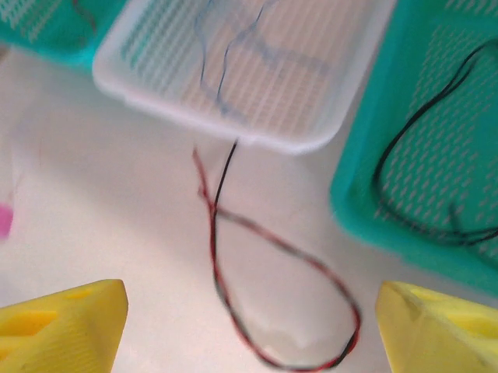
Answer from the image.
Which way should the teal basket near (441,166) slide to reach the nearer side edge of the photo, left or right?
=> Right.
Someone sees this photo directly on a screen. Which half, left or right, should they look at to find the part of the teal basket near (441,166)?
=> Right.
